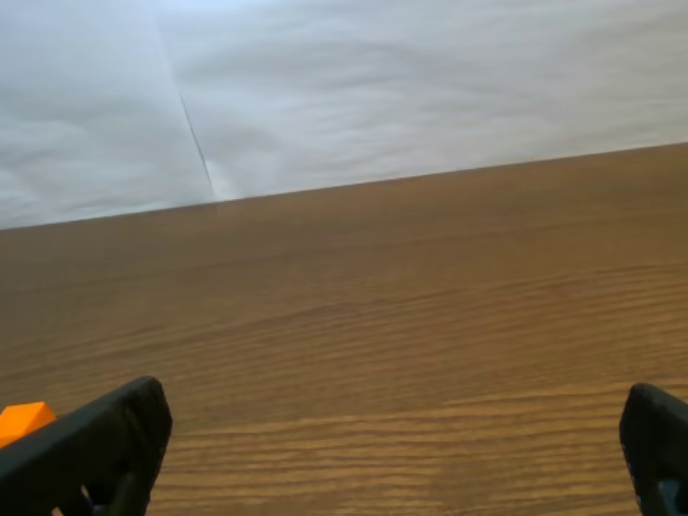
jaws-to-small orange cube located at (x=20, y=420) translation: left: 25.0 cm, then down: 16.5 cm, then forward: 14.4 cm
